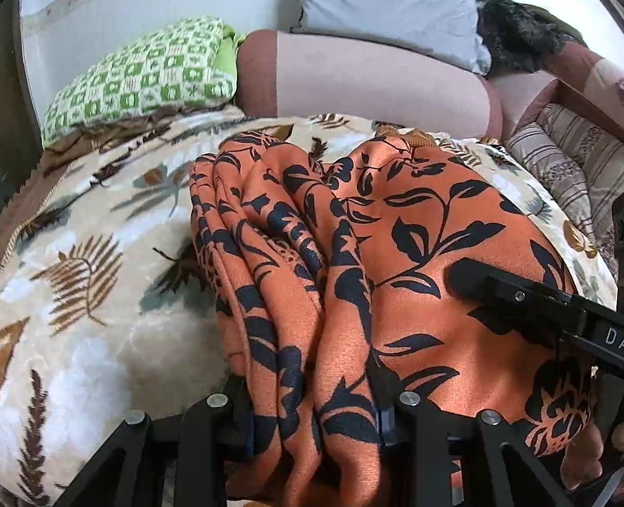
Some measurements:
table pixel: Not in the image
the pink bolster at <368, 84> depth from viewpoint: 0.560 m
